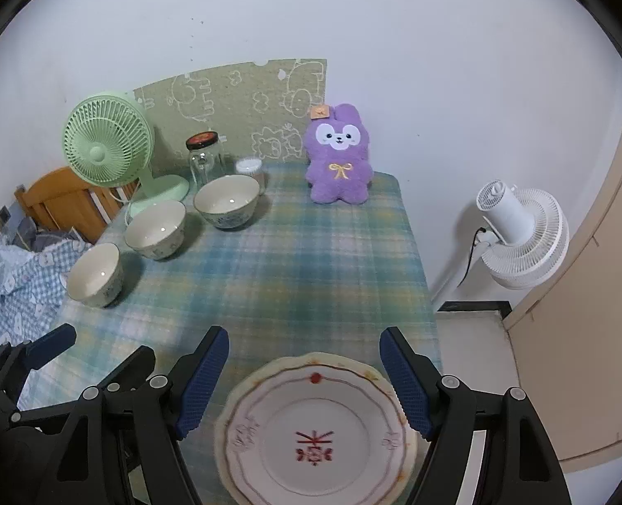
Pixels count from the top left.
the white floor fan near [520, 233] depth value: 459 mm
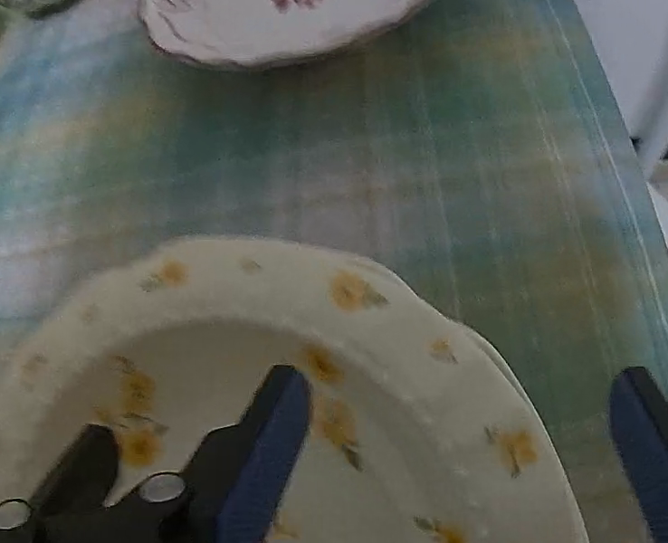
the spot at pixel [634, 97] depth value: 786 mm
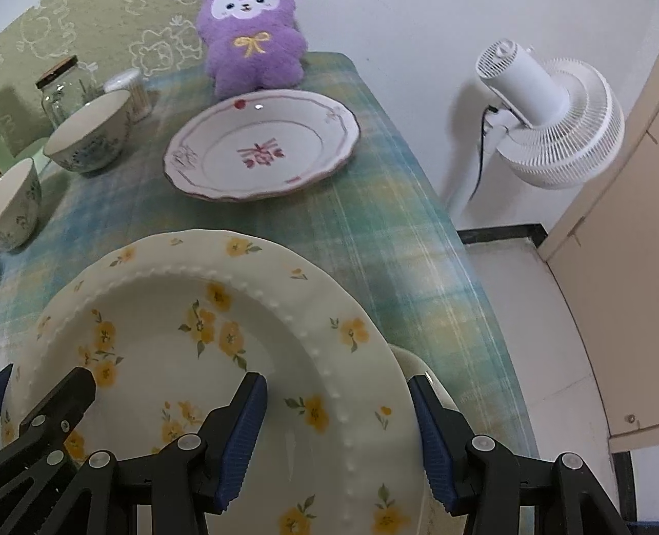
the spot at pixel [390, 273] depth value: 217 mm
